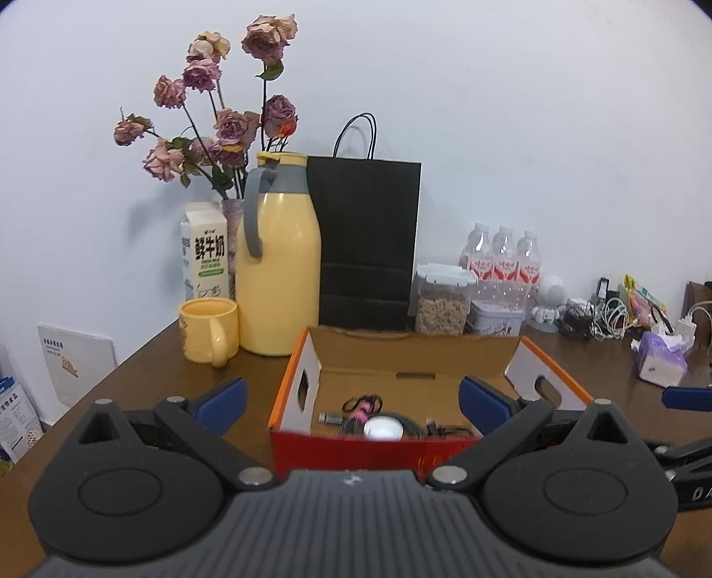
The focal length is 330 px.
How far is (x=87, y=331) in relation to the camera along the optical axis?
78.8cm

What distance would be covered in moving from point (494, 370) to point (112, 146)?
1.012 metres

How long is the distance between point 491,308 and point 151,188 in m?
0.826

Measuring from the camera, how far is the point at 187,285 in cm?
57.3

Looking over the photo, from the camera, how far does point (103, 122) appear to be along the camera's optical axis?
61.8cm

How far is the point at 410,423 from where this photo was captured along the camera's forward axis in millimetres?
343

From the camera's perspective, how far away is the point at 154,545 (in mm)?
35

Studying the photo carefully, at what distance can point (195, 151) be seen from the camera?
0.535m

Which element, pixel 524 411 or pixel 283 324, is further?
pixel 283 324

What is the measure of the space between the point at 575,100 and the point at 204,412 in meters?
0.959

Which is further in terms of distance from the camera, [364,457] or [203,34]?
[203,34]

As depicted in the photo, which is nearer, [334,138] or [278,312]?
[278,312]

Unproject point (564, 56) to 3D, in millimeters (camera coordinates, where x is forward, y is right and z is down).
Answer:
(557, 547, -627)

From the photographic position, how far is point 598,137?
0.619 metres

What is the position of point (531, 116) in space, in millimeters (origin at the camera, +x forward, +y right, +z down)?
(619, 421, -428)

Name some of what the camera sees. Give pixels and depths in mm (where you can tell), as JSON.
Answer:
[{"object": "black paper bag", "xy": [364, 243], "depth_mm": 607}, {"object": "pink tie", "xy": [362, 412]}, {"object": "snack jar", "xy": [442, 303], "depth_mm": 612}, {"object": "yellow jug", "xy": [277, 275], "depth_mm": 476}, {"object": "tin", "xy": [495, 317], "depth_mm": 615}, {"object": "milk carton", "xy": [204, 254], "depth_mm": 544}]

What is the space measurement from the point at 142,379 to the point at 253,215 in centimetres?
28.0

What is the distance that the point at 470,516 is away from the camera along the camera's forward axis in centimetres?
4.7
